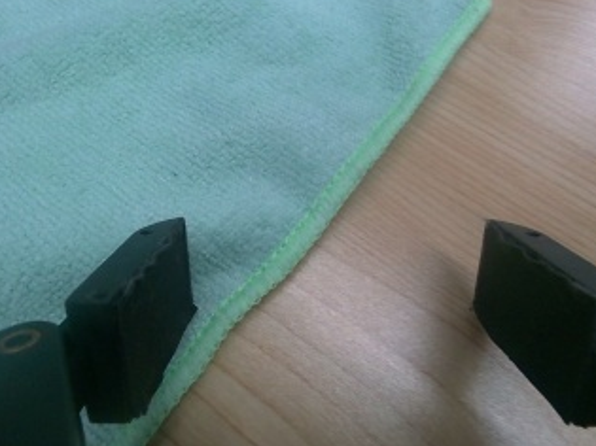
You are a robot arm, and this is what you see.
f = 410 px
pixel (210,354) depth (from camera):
4 inches
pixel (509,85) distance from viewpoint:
5 inches
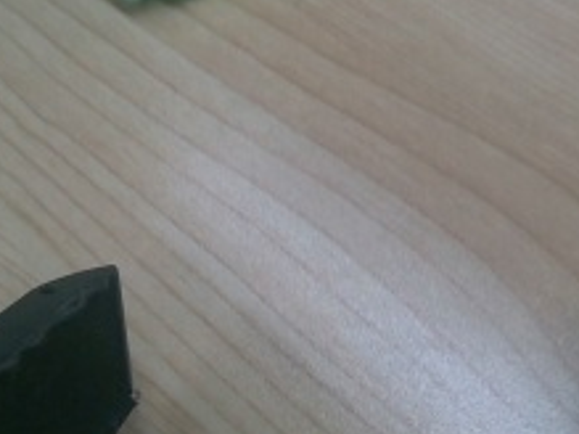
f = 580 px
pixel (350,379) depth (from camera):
4 inches
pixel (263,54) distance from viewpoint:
6 inches
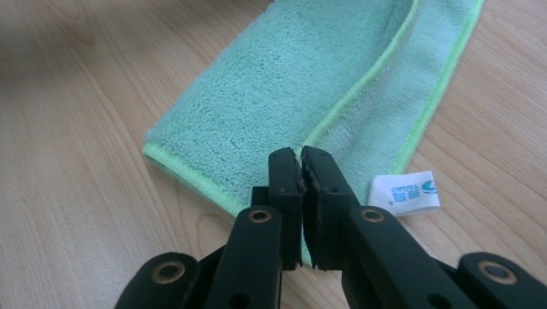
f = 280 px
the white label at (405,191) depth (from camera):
5 inches
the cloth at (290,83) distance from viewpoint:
7 inches
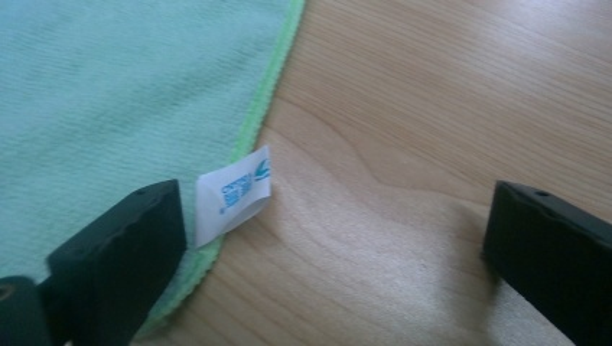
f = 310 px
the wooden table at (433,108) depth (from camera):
5 inches
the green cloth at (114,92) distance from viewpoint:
5 inches
